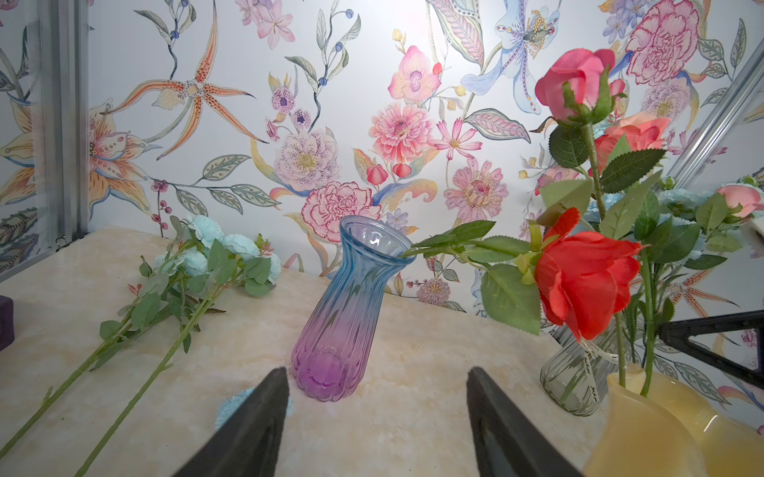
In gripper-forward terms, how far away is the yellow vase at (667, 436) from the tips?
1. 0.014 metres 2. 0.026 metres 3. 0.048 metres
3
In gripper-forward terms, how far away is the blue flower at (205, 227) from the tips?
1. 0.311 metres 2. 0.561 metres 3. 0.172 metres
1
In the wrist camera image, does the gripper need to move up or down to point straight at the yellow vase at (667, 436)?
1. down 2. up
1
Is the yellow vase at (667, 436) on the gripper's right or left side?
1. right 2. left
1
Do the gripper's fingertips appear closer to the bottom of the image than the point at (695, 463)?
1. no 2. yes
1
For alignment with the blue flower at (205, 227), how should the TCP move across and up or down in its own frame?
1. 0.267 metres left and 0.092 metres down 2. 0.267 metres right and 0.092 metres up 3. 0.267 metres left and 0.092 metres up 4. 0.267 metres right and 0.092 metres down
1
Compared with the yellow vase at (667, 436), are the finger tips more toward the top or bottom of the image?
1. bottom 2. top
2
